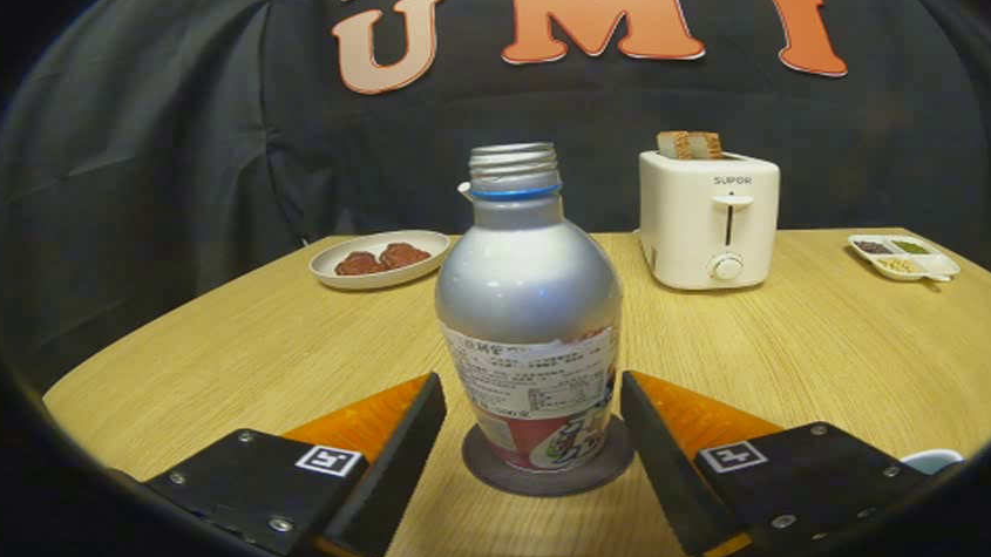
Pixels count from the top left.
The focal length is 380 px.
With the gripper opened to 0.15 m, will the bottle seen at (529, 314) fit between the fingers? yes
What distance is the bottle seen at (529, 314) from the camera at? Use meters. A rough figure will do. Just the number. 0.12
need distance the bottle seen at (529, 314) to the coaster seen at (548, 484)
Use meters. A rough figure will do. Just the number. 0.12
